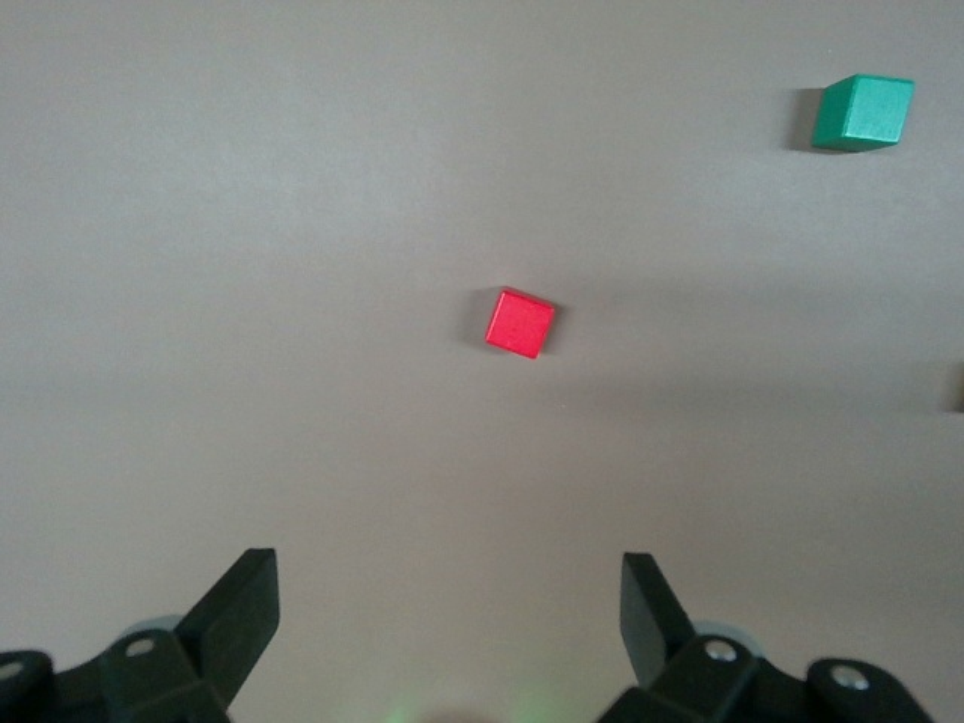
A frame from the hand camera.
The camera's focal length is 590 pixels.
<question>From the camera's view, does the green cube at (x=862, y=116) sit to the right or to the left of the red block at (x=520, y=323)? Format: JSON</question>
<answer>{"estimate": "right"}</answer>
<question>Compared to the red block at (x=520, y=323), which way vertically is the green cube at (x=862, y=116) in the image, down or up? Format: JSON</question>
<answer>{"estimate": "up"}</answer>
<question>Is the red block at (x=520, y=323) too wide for the jaws at an opening of 0.09 meters? Format: JSON</question>
<answer>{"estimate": false}</answer>
